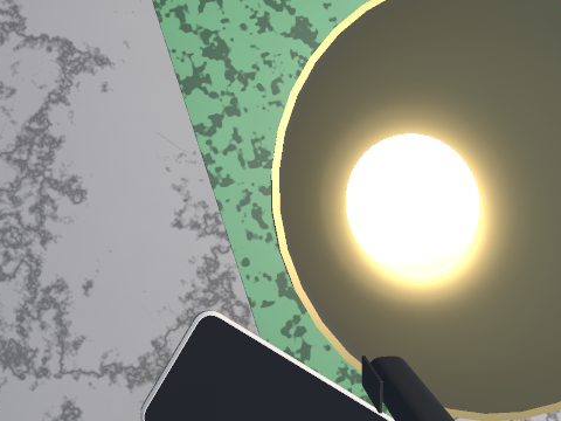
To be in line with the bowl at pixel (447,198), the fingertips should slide 0.142m to the right.
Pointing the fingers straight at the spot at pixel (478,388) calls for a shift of 0.130m to the right and 0.042m down.
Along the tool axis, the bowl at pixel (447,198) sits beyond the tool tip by 0.141m.
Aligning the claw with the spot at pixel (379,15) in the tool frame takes 0.086m to the right and 0.121m up.
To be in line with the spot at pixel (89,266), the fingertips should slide 0.051m to the left.
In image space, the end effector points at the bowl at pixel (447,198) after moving up.
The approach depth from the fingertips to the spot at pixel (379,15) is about 0.098m.
